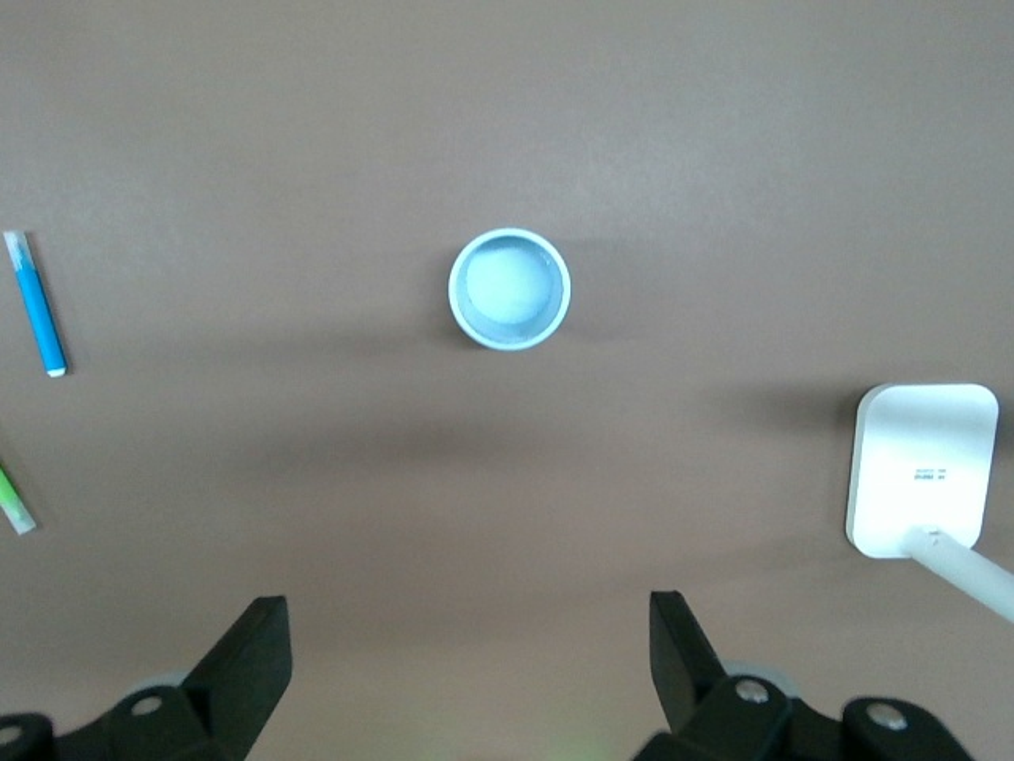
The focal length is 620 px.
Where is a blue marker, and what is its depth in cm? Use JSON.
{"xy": [40, 317], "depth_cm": 54.9}
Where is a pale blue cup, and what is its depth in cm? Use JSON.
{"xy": [509, 289], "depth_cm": 54.2}
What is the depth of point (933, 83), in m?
0.502
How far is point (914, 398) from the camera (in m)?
0.543
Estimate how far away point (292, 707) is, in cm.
64.9
